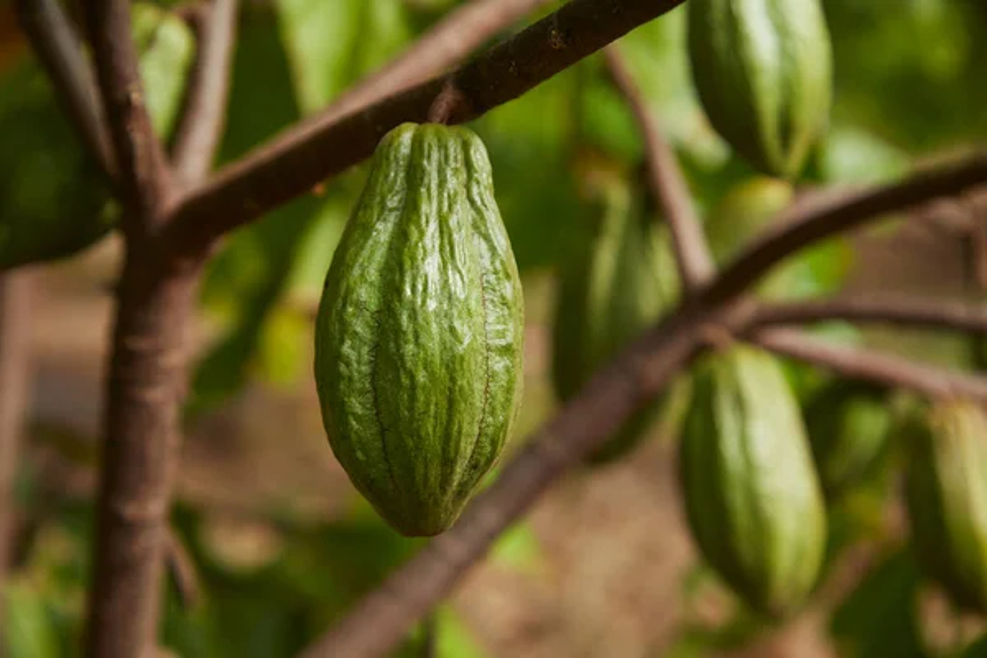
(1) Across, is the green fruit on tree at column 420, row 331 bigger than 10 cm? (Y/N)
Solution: N
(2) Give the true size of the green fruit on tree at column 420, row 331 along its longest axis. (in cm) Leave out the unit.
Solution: 15
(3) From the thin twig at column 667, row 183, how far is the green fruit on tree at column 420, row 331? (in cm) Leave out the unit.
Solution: 41
